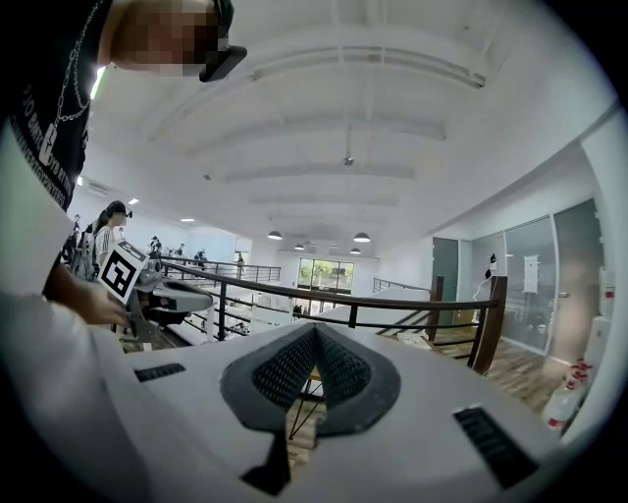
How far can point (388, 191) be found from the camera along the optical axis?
418.7 cm

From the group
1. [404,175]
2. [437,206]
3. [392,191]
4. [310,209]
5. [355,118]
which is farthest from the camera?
[310,209]

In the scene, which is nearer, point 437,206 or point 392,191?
point 437,206

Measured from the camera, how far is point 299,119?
2.21m

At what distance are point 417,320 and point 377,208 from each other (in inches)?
164.28

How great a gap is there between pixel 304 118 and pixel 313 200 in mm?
3139

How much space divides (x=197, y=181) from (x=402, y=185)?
6649 mm

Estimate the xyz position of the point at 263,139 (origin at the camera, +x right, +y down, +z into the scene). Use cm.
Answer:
(-113.5, -247.2, 271.2)

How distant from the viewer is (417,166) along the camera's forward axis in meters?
2.92

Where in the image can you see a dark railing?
(392, 310)

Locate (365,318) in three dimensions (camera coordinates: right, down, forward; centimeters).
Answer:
(94.3, 126.4, 254.8)

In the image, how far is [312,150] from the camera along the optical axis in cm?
308.3

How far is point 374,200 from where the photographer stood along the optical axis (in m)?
4.87

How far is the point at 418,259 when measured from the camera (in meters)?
3.55

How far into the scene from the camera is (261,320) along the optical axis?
1219mm

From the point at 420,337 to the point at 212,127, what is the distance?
15.321 ft

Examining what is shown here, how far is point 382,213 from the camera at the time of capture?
5.60 meters

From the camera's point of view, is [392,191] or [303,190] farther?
[303,190]
